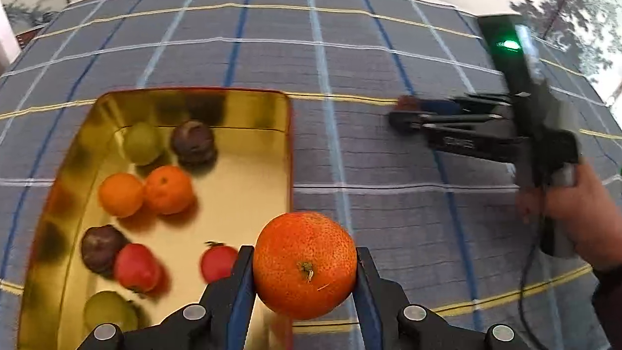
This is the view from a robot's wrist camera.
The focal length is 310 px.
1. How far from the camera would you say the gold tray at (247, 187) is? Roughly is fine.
22 cm.
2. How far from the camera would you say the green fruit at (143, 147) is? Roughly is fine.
21 cm.
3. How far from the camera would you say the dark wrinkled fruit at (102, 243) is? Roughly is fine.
16 cm.
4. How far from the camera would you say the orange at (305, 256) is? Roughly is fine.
10 cm.
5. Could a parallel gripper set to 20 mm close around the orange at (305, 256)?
No.
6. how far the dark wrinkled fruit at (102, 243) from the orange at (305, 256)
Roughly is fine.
15 cm.
